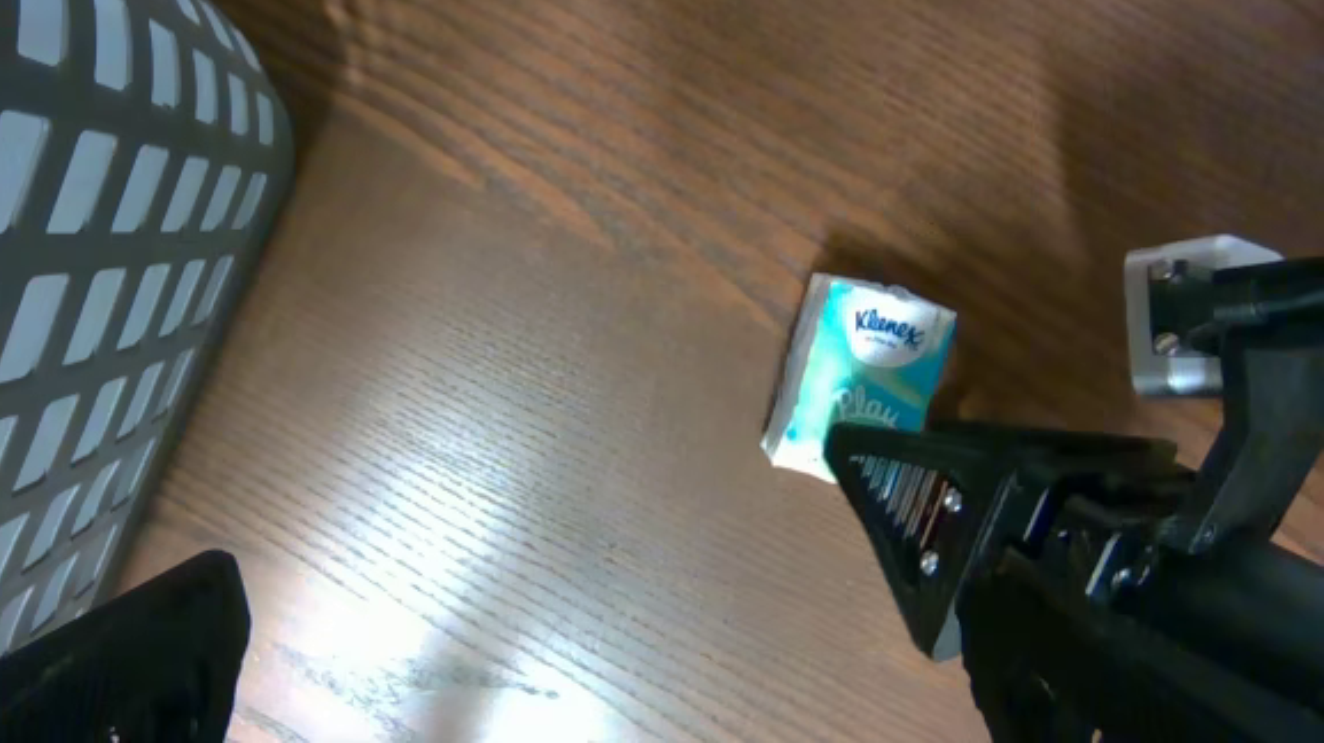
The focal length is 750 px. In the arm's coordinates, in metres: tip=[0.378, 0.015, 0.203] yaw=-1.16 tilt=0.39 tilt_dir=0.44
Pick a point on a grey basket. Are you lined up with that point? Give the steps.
Grey basket: at (76, 159)
Going straight down, the gripper lands at: (598, 378)
Gap right in the image ≈ -0.110 m
Gap up in the image ≈ 0.064 m
Image right, in the arm's axes = (cos(yaw), sin(yaw)) = (cos(-1.16), sin(-1.16)) = (0.399, -0.917)
Image up, in the arm's axes = (-sin(yaw), cos(yaw)) = (0.917, 0.399)
Move = gap right × image right + gap up × image up = -0.110 × (0.399, -0.917) + 0.064 × (0.917, 0.399) = (0.015, 0.126) m
Goal = tip + move = (0.378, 0.015) + (0.015, 0.126) = (0.393, 0.141) m
Length of the move = √(0.015² + 0.126²) = 0.127 m
Lined up (within 0.02 m)? 0.127 ≥ 0.02, so no
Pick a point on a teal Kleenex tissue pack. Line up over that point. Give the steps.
Teal Kleenex tissue pack: at (873, 333)
Going straight down, the gripper lands at: (598, 378)
Gap right in the image ≈ 0.100 m
Gap up in the image ≈ 0.022 m
Image right, in the arm's axes = (cos(yaw), sin(yaw)) = (cos(-1.16), sin(-1.16)) = (0.399, -0.917)
Image up, in the arm's axes = (-sin(yaw), cos(yaw)) = (0.917, 0.399)
Move = gap right × image right + gap up × image up = 0.100 × (0.399, -0.917) + 0.022 × (0.917, 0.399) = (0.060, -0.083) m
Goal = tip + move = (0.378, 0.015) + (0.060, -0.083) = (0.438, -0.068) m
Length of the move = √(0.060² + (-0.083)²) = 0.102 m
Lined up before the move (within 0.02 m)? 0.102 ≥ 0.02, so no
